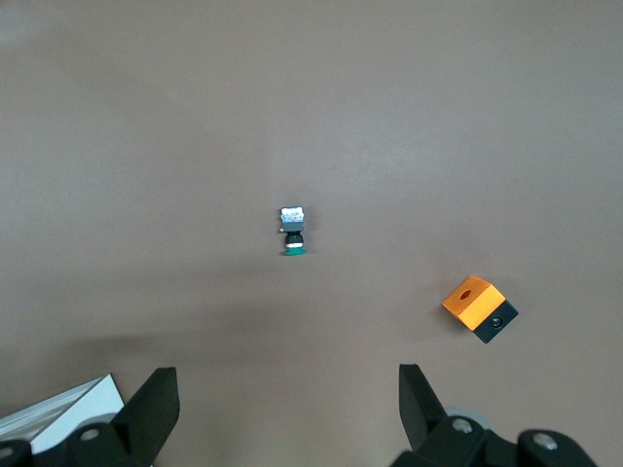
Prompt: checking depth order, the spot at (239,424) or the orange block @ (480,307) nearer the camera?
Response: the orange block @ (480,307)

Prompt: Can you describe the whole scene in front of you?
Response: You are looking at a mostly bare, greyish-brown surface. A small object with a green end is near the middle, an orange and black block is off to the right, and part of a white object shows at the lower left. The black fingers of your gripper reach in from the bottom corners.

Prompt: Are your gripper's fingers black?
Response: Yes, they are.

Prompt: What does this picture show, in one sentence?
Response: It shows a plain greyish-brown surface with a few small objects on it, seen between the two black fingers of your gripper.

